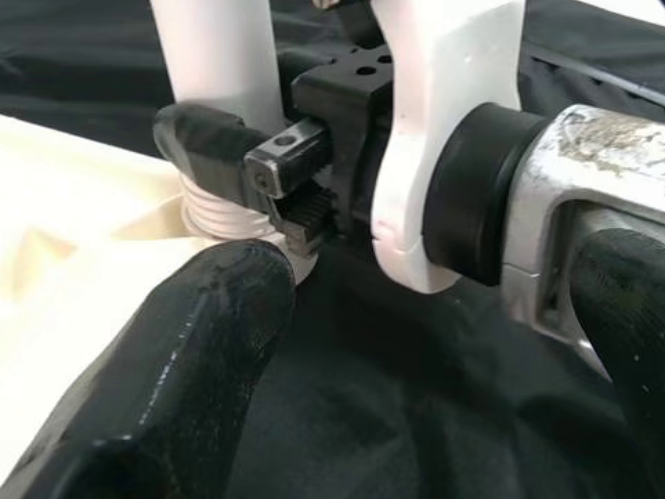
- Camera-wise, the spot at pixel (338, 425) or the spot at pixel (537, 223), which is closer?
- the spot at pixel (537, 223)
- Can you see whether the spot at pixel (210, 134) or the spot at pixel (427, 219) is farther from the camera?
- the spot at pixel (210, 134)
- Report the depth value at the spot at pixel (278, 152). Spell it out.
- one hundred forty-nine millimetres
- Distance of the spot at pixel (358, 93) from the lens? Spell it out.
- one hundred forty-two millimetres
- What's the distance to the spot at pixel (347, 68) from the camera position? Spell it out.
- one hundred fifty-four millimetres
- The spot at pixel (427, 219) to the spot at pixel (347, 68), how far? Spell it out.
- forty-nine millimetres
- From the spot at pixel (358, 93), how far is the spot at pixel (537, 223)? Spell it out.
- fifty-five millimetres
